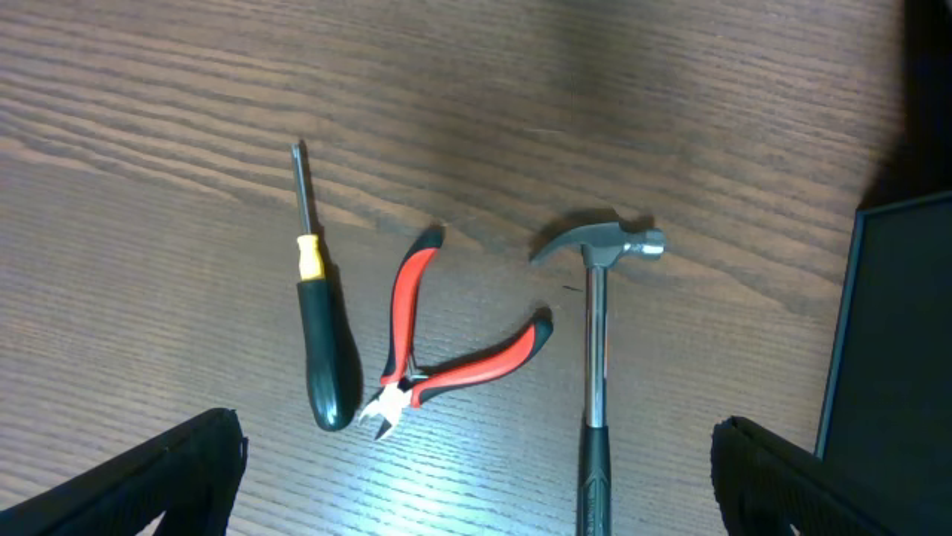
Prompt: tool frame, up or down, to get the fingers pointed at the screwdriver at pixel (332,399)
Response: down

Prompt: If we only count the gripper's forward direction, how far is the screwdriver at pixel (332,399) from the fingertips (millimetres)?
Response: approximately 114 millimetres

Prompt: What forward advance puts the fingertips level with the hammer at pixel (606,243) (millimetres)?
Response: approximately 154 millimetres

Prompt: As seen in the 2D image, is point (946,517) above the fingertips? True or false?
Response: false

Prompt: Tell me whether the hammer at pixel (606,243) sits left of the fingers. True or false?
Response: false

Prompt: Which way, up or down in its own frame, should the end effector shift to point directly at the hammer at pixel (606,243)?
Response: down

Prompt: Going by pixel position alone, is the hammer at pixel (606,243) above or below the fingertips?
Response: above

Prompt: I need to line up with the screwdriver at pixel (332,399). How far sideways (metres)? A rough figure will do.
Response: left 0.07 metres

